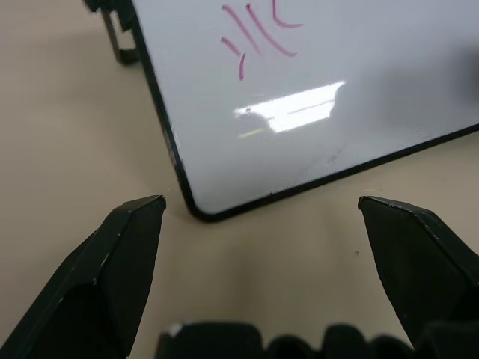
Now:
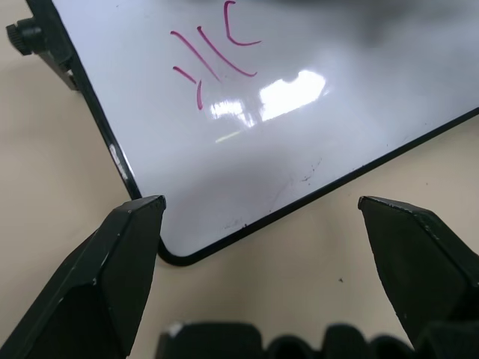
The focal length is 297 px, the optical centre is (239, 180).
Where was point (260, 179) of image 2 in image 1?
[289, 152]
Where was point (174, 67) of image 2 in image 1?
[221, 38]
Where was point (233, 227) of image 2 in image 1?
[259, 194]
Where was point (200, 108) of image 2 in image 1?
[241, 79]
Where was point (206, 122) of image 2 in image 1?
[246, 93]
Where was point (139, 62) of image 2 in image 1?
[191, 30]
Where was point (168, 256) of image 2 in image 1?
[197, 212]
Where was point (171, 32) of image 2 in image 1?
[223, 7]
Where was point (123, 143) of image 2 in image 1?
[169, 102]
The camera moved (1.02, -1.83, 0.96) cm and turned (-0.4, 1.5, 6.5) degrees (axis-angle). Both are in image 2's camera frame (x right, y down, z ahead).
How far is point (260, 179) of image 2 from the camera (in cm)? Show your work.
In image 1: (289, 152)
Lens distortion: small
Without the rotation = (289, 152) rotated by (0.4, -1.5, -6.5) degrees = (277, 145)
Parallax in y = 145 - 179 = -34 px
Pixels from centre = 145 - 180 = -35 px
Depth = (focal length · move down - pixels from centre · move ahead) / parallax = (297 · (-1.83) - (-35) · 0.96) / (-34) = (-543.51 - (-33.6)) / (-34) = -509.91 / (-34) = 15.0 cm
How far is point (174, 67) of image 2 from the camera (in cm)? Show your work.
In image 1: (221, 38)
Lens distortion: small
Without the rotation = (221, 38) rotated by (0.4, -1.5, -6.5) degrees = (197, 38)
Parallax in y = 38 - 67 = -29 px
Pixels from centre = 38 - 180 = -142 px
Depth = (focal length · move down - pixels from centre · move ahead) / parallax = (297 · (-1.83) - (-142) · 0.96) / (-29) = (-543.51 - (-136.32)) / (-29) = -407.19 / (-29) = 14.0 cm
